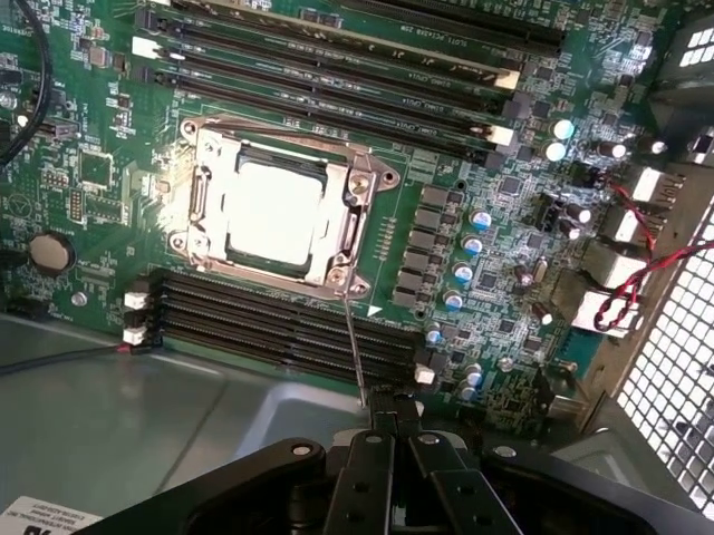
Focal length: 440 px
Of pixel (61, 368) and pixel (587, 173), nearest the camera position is pixel (587, 173).
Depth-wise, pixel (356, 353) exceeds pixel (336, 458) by 11.7 centimetres.
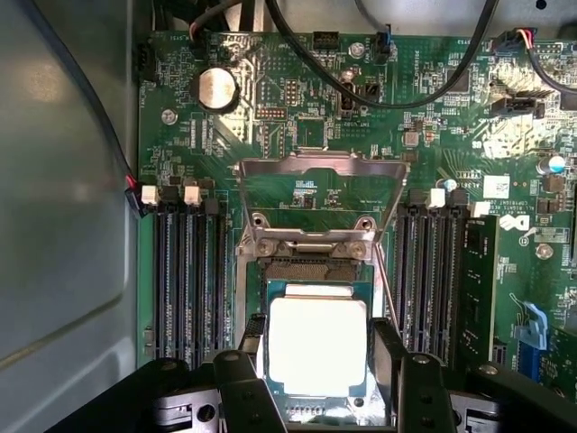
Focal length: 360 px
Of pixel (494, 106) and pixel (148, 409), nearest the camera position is pixel (148, 409).
